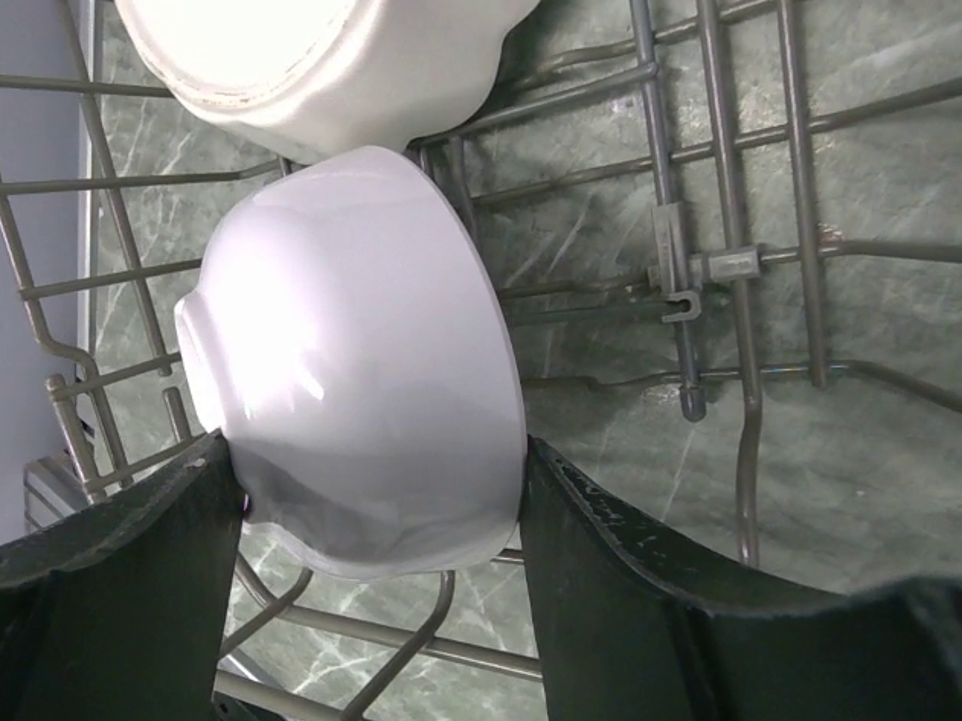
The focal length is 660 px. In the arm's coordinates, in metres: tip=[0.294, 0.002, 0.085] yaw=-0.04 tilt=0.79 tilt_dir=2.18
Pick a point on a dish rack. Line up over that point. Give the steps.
Dish rack: at (688, 273)
Spot straight below the gripper: (387, 447)
Error right in the picture ≈ 0.049 m
Error up in the picture ≈ 0.036 m
Picture right, in the arm's axes = (cos(yaw), sin(yaw)) = (cos(-0.04), sin(-0.04)) = (0.999, -0.040)
Picture up, in the arm's axes = (-sin(yaw), cos(yaw)) = (0.040, 0.999)
Move = error right × picture right + error up × picture up = 0.049 × (0.999, -0.040) + 0.036 × (0.040, 0.999) = (0.050, 0.034) m
Target = tip + move = (0.294, 0.002) + (0.050, 0.034) = (0.344, 0.036) m
Length of the move = √(0.050² + 0.034²) = 0.060 m
Lined up before the move (within 0.02 m)? 0.060 ≥ 0.02, so no
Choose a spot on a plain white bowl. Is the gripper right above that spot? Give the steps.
Plain white bowl: at (346, 342)
Spot straight below the gripper: (387, 447)
Error right in the picture ≈ 0.005 m (as if seen from straight overhead; perspective puts the point's pixel left of the landing spot)
Error up in the picture ≈ 0.029 m
Picture right, in the arm's axes = (cos(yaw), sin(yaw)) = (cos(-0.04), sin(-0.04)) = (0.999, -0.040)
Picture up, in the arm's axes = (-sin(yaw), cos(yaw)) = (0.040, 0.999)
Move = error right × picture right + error up × picture up = 0.005 × (0.999, -0.040) + 0.029 × (0.040, 0.999) = (0.006, 0.029) m
Target = tip + move = (0.294, 0.002) + (0.006, 0.029) = (0.300, 0.031) m
Length of the move = √(0.006² + 0.029²) = 0.030 m
Lined up (within 0.02 m)? 0.030 ≥ 0.02, so no
